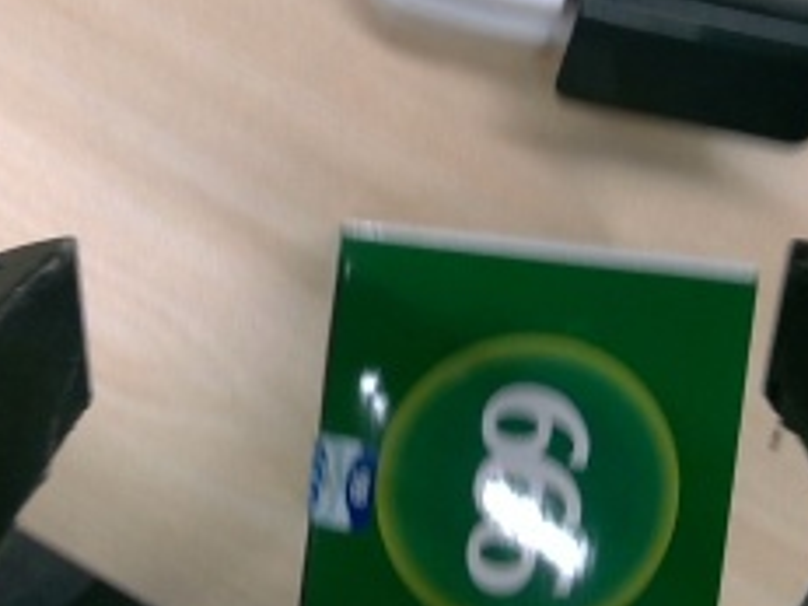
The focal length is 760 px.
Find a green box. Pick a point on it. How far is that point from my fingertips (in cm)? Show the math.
Where the fingertips would meet: at (415, 261), depth: about 11.2 cm
Green box: at (533, 401), depth: about 13.4 cm
Ahead = object depth - fingertip depth = 13.4 - 11.2 = 2.2 cm
Right of the fingertips: about 2.2 cm
Down from the fingertips: about 2.6 cm
Straight-line distance = sqrt(ahead^2 + right^2 + down^2) = sqrt(2.2^2 + 2.2^2 + 2.6^2) = 4.1 cm
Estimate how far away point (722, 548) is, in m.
0.14
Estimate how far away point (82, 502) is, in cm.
21.0
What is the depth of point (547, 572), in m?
0.14
